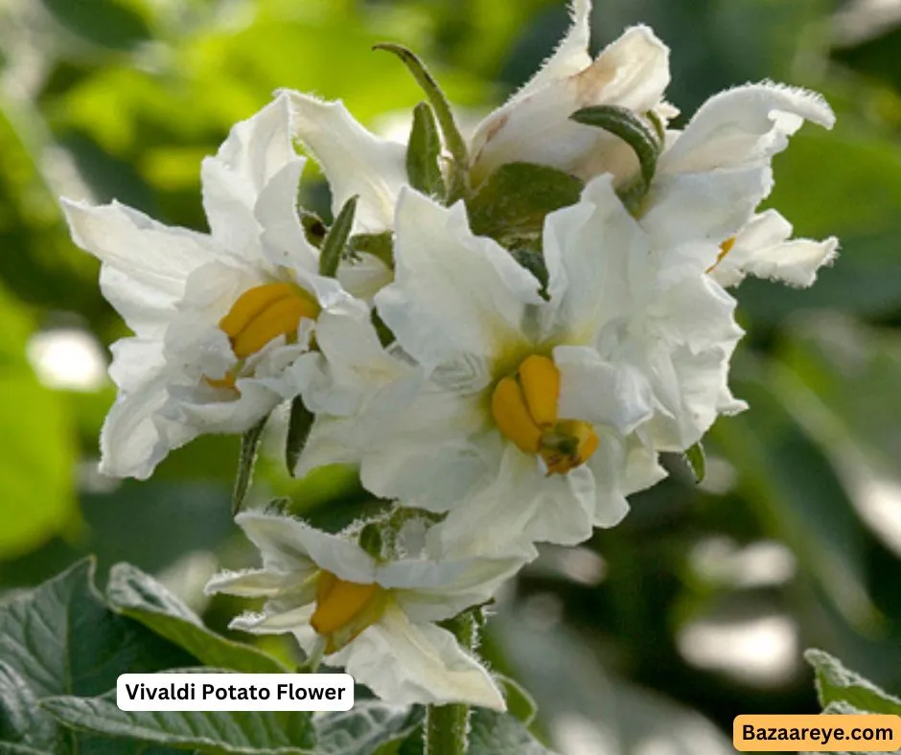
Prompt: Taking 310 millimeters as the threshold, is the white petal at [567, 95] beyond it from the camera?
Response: no

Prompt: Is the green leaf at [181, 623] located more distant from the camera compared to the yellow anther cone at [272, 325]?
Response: yes

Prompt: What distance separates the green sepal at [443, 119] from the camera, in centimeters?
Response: I'd estimate 17.5 centimeters.

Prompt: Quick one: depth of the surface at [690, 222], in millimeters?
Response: 164 millimeters or so.

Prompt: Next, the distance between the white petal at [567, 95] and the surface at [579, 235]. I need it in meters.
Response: roughly 0.020 meters

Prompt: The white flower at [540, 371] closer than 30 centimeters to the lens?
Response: yes

